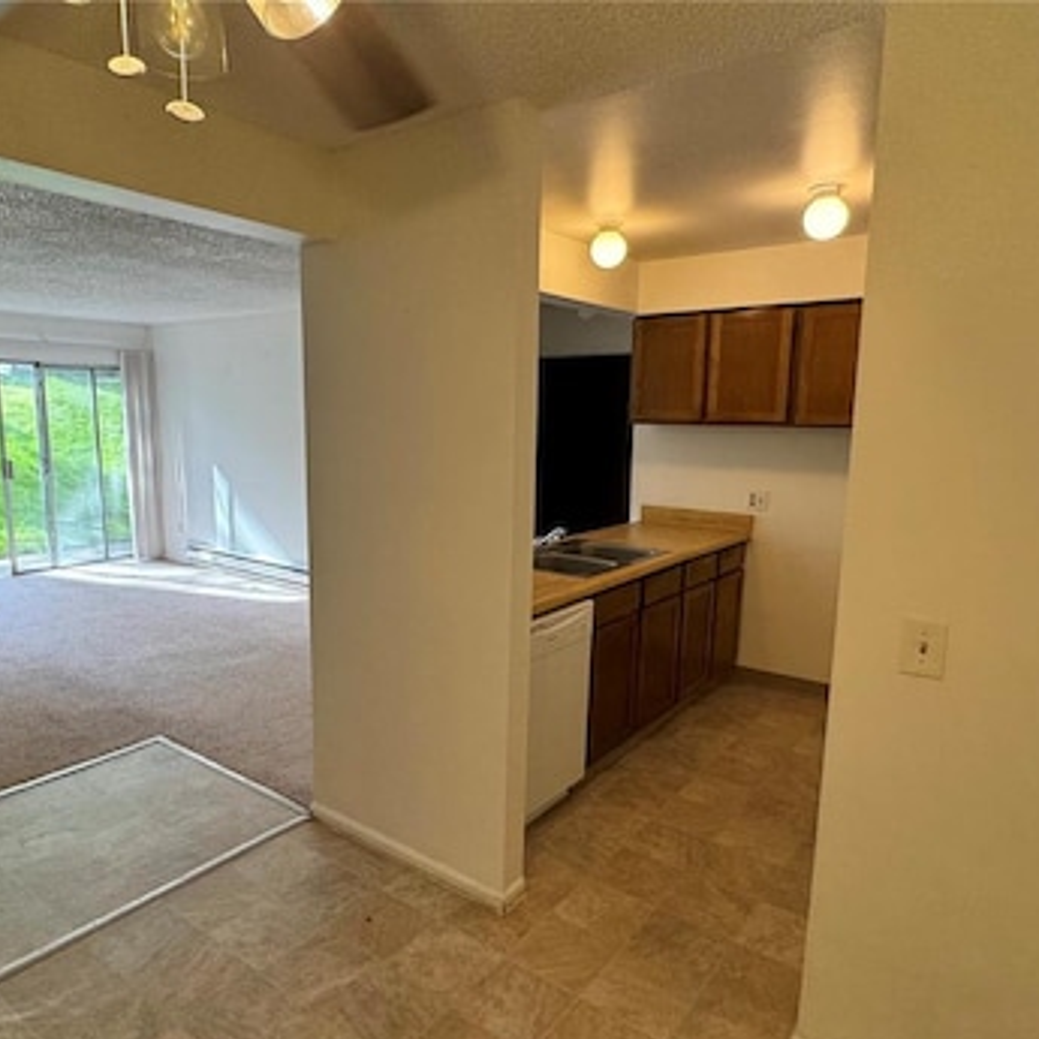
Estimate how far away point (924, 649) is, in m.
1.555
